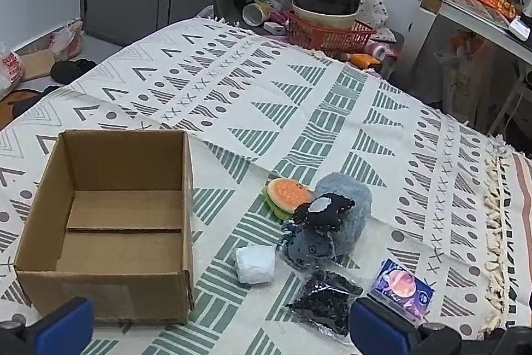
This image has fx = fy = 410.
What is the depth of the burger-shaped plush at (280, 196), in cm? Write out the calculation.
Real size: about 4.9 cm
Edges: (268, 207), (299, 182)
Size in the image = sqrt((299 - 268)^2 + (207 - 182)^2) = 40 px
Depth = focal length * real size / size in the image = 410 * 4.9 / 40 = 50.2 cm
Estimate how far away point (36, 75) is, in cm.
139.5
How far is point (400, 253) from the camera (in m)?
0.467
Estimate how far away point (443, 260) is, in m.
0.460
